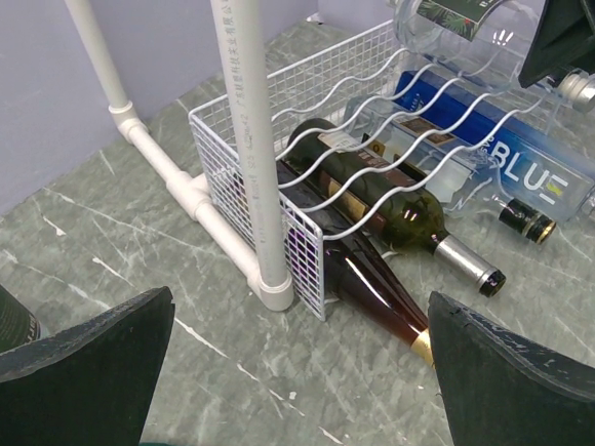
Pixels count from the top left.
1. To push the dark green bottle at (406, 223) away from the silver cap at (582, 87), which side of the dark green bottle at (406, 223) does my hand go on, left or right, from the camera's view?
right
2. Would moving the silver cap at (582, 87) leftward in the camera view bring it horizontally closer to the dark green bottle at (406, 223)?
yes
3. Trimming the image upward from its lower edge, which of the dark green bottle at (406, 223) or the silver cap at (582, 87) is the first to be trimmed off?
the dark green bottle
